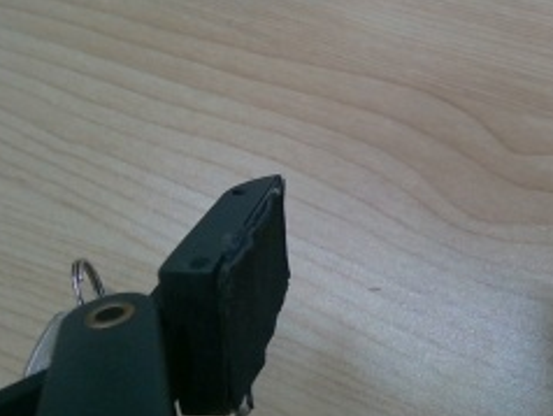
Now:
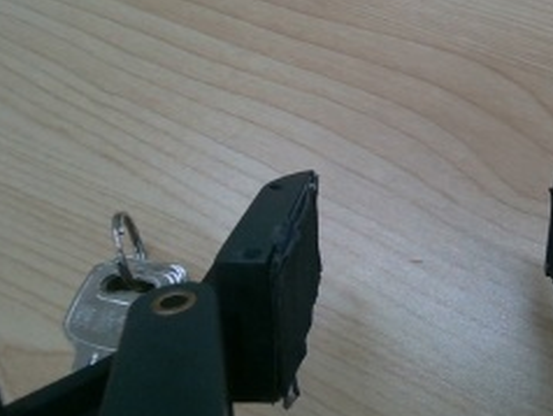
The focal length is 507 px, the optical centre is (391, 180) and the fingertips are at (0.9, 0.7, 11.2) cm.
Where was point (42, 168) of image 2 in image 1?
[1, 220]
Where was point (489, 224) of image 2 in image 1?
[443, 247]
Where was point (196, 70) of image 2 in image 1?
[154, 114]
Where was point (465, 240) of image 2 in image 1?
[421, 264]
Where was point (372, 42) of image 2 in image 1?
[326, 79]
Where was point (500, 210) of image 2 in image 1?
[453, 233]
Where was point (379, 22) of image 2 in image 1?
[332, 58]
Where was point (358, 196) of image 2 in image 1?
[317, 228]
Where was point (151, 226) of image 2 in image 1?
[113, 271]
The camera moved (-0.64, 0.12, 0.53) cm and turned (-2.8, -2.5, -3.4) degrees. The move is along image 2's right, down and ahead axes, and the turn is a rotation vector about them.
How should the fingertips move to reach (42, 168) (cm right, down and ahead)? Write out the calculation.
Match in image 1: (1, 220)
Lens distortion: small
Corrected for the turn = (1, 220) rotated by (2.8, 2.5, 3.4) degrees = (35, 173)
Disparity in x = 35 - 42 = -7 px, too small to triangulate
Estimated depth ≈ 15.5 cm
Right of the camera = (x - centre x) × depth / focal length = (42 - 391) × 15.5 / 507 = -10.7 cm
Down from the camera = (y - centre y) × depth / focal length = (168 - 180) × 15.5 / 507 = -0.4 cm
Offset = (right, down, depth) - fingertips = (-10.7, -0.4, 15.5) - (0.9, 0.7, 11.2) = (-11.6, -1.1, 4.3) cm
Would closing now pinch that exact spot? no
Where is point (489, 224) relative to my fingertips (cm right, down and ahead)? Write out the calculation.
Match in image 1: (443, 247)
Lens distortion: small
Corrected for the turn = (443, 247) rotated by (2.8, 2.5, 3.4) degrees = (462, 226)
Disparity in x = 462 - 489 = -27 px
Pixels from centre = 462 - 391 = 71 px
Depth = (focal length × move right - pixels from centre × move ahead) / disparity = (507 × (-0.64) - 71 × 0.53) / (-27) = (-324.48 - 37.63) / (-27) = -362.11 / (-27) = 13.4 cm
Right of the camera = (x - centre x) × depth / focal length = (489 - 391) × 13.4 / 507 = 2.6 cm
Down from the camera = (y - centre y) × depth / focal length = (224 - 180) × 13.4 / 507 = 1.2 cm
Offset = (right, down, depth) - fingertips = (2.6, 1.2, 13.4) - (0.9, 0.7, 11.2) = (1.7, 0.5, 2.2) cm
Would closing now pinch that exact spot? no
